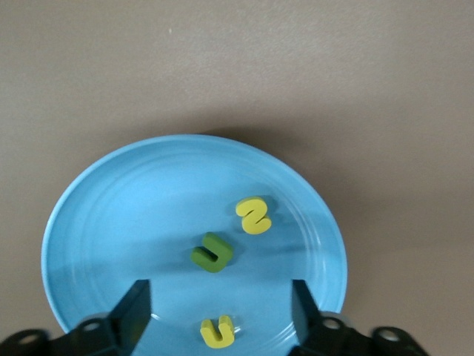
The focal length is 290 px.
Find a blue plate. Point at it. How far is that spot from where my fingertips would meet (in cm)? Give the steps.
Where the fingertips would meet: pixel (221, 289), depth: about 16.4 cm
Blue plate: pixel (129, 222), depth: about 19.1 cm
Forward = object depth - fingertip depth = 19.1 - 16.4 = 2.7 cm
Right of the fingertips: about -6.3 cm
Down from the fingertips: about -3.5 cm
Total distance = sqrt(forward^2 + right^2 + down^2) = sqrt(2.7^2 + (-6.3)^2 + (-3.5)^2) = 7.7 cm
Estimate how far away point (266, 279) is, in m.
0.205
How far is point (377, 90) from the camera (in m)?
0.176
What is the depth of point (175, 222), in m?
0.193
